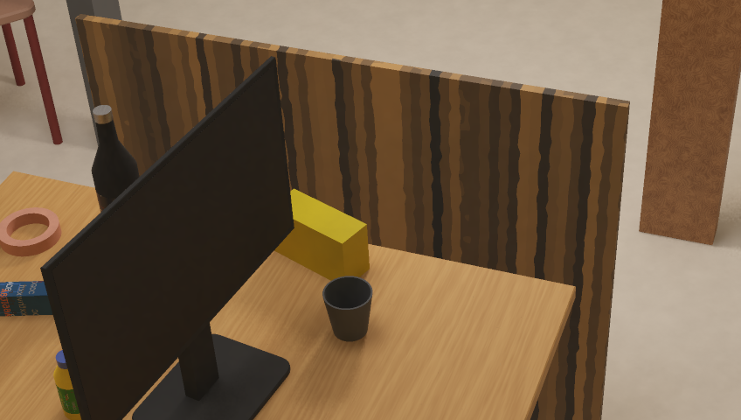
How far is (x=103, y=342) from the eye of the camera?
1688 mm

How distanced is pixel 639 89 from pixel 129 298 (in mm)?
2532

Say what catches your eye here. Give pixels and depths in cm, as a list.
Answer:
- cup (349, 306): 210.9 cm

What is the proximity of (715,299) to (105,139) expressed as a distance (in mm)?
1703

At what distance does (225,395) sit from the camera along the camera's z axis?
78.19 inches

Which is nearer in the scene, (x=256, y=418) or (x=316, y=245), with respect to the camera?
(x=256, y=418)

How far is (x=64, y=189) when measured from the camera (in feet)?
8.001

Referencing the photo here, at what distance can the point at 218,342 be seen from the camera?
2.079m

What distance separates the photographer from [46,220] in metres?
2.344

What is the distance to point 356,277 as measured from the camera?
6.821 ft

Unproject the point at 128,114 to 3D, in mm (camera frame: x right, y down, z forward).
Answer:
(-510, -201, 2730)

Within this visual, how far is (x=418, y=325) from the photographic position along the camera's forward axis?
6.894 ft

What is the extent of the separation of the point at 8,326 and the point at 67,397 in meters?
0.266

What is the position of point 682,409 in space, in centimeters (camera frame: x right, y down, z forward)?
(70.1, 44.8, 291.0)

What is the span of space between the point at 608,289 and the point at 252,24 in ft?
7.027

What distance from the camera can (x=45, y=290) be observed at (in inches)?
84.53

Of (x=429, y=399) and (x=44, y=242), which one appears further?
(x=44, y=242)

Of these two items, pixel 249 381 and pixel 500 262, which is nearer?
pixel 249 381
